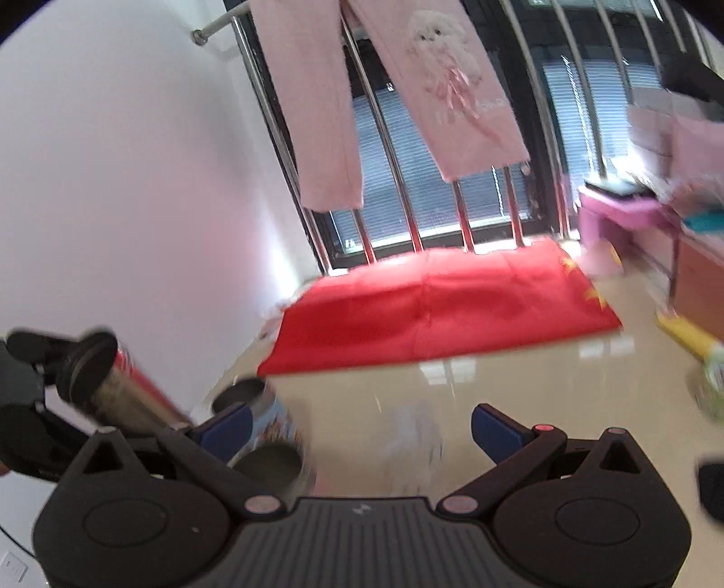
depth of the red cloth located at (443,312)
Give it in centimetres.
About 58.7 cm.

Point to the pink stool.
(619,216)

